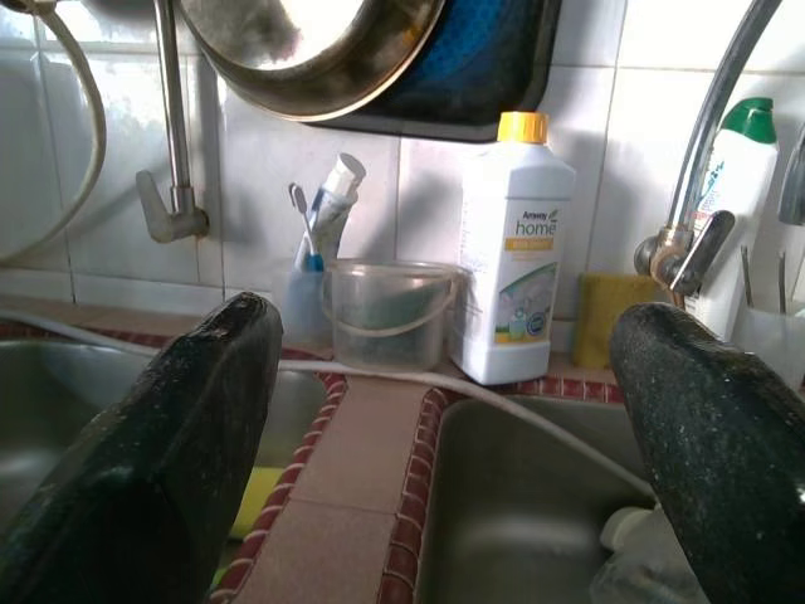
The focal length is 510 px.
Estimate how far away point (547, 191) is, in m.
0.397
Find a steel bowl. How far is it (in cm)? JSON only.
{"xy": [308, 59], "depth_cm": 40.2}
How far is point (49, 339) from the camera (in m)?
0.507
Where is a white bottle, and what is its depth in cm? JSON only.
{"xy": [518, 185], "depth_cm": 38.7}
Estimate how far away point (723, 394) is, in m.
0.068
